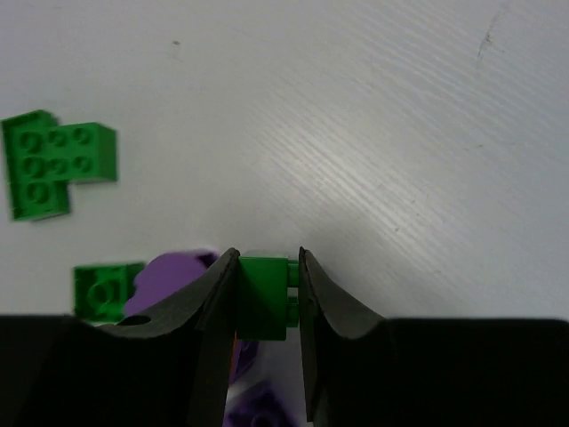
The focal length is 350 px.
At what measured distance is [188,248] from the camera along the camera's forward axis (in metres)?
0.204

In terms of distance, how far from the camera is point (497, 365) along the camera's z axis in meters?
0.031

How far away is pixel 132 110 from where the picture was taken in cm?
21.2

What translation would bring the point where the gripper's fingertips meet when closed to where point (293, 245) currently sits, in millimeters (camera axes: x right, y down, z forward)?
(11, -2, 44)

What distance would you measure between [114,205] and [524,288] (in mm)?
233

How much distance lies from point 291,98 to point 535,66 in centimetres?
12.7

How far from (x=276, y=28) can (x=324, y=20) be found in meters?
0.027

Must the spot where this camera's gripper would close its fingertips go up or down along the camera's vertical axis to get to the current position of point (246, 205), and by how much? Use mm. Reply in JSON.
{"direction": "up", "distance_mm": 24}

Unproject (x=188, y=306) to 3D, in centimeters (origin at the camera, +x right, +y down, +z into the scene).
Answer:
(-2.4, 2.2, 8.6)

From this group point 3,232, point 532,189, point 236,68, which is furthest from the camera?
point 3,232

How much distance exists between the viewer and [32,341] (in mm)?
33

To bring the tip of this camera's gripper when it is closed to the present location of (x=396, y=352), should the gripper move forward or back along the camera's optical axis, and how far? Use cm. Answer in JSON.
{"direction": "back", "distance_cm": 11.3}

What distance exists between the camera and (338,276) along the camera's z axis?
0.189 metres

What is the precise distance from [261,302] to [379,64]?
0.142 meters

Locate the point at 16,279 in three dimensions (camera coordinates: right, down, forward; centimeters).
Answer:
(-17.3, 3.9, 22.2)

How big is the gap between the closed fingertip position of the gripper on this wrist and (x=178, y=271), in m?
0.051

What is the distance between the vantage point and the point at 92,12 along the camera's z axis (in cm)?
21.9

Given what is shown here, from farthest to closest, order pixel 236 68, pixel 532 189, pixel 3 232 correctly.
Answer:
1. pixel 3 232
2. pixel 236 68
3. pixel 532 189

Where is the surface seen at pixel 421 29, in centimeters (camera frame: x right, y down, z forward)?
(7.4, -10.2, 18.6)

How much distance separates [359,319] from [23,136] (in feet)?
0.773

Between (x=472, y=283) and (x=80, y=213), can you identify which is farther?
(x=80, y=213)

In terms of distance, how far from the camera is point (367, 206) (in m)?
0.188

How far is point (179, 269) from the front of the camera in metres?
0.170

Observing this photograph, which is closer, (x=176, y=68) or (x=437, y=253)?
(x=437, y=253)

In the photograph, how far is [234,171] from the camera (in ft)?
0.658

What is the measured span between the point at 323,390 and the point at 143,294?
12.9 cm

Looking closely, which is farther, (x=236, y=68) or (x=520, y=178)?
(x=236, y=68)
